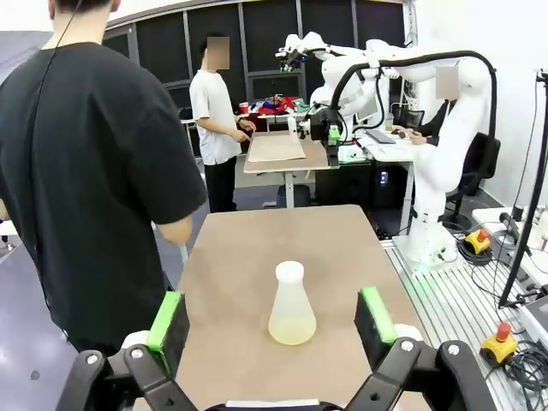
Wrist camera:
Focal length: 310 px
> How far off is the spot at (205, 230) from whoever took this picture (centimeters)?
107.4 centimeters
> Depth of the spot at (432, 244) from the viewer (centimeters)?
96.8 centimeters
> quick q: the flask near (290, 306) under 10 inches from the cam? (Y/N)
N
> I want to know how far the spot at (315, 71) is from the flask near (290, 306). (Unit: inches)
192.9 inches
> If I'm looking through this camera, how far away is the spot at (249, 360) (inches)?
22.6 inches
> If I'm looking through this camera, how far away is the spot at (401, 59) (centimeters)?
75.2 centimeters
